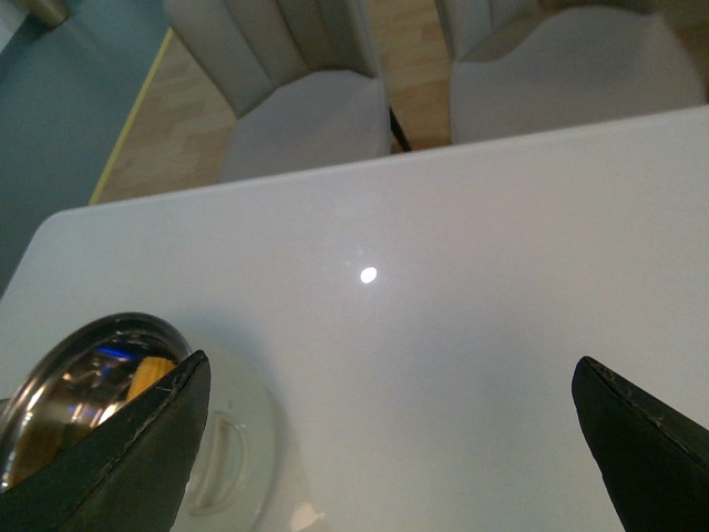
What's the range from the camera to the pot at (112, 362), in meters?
The depth is 0.447 m.
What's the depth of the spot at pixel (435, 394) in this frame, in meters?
The spot at pixel (435, 394) sits about 0.437 m away.
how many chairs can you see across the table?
two
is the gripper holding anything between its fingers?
No, there's nothing between the fingers.
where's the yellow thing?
inside the shiny metal pot
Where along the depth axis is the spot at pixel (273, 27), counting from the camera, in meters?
I'd estimate 1.110 m.
